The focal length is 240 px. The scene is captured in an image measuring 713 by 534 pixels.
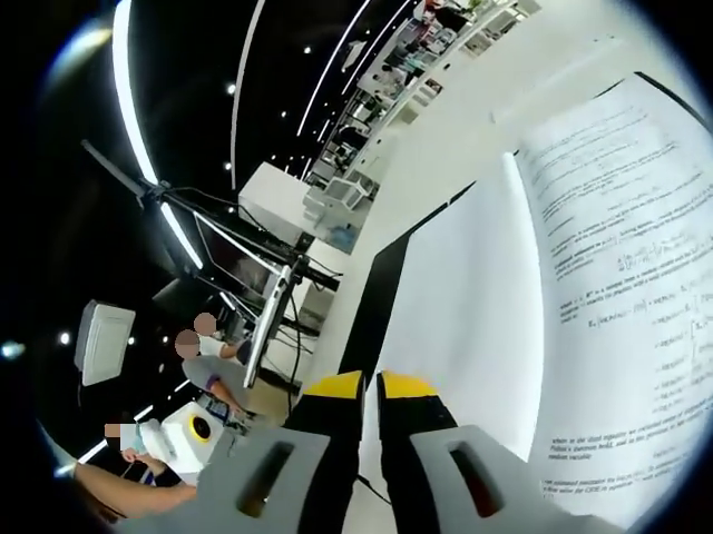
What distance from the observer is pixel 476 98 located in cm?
34.1

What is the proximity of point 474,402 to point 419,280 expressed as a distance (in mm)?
150

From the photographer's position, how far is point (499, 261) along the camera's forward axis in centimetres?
14.6

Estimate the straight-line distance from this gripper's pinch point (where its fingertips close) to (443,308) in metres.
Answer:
0.091

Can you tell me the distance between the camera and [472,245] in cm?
18.5

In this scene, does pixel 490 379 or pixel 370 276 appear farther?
pixel 370 276

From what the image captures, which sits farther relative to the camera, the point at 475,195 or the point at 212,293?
the point at 212,293

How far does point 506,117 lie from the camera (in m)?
0.221

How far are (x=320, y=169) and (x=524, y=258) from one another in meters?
5.219

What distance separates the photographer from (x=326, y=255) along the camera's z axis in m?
2.008

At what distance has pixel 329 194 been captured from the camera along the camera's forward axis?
3.352 m

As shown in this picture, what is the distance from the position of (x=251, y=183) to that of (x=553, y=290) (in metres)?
5.007

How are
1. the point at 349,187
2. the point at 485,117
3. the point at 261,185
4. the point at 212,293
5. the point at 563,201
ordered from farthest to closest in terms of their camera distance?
the point at 261,185 > the point at 349,187 > the point at 212,293 > the point at 485,117 > the point at 563,201

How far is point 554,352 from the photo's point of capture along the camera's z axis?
82mm

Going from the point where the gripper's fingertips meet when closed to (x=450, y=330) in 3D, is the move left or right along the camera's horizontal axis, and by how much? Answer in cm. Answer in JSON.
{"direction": "right", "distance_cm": 5.9}

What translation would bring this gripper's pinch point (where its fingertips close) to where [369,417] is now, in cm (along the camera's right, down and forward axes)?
(-0.1, 8.0, 7.3)

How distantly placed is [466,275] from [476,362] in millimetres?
74

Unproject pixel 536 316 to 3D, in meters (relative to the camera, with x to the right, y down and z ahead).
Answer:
(0.091, 0.024, 0.101)

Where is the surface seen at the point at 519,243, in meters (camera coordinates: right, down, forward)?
(0.103, -0.020, 0.133)

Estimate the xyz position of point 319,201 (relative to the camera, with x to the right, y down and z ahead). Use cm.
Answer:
(-75.7, -113.6, 362.7)

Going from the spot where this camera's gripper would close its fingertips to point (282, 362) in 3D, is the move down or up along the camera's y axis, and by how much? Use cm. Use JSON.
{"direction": "down", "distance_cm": 63.1}

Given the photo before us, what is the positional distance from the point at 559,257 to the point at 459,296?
0.289ft

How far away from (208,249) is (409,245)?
1.891 feet

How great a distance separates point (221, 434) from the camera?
0.163 m

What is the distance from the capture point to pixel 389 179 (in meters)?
0.651

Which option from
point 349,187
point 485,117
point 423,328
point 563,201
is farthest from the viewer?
point 349,187

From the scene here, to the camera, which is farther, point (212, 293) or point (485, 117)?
point (212, 293)
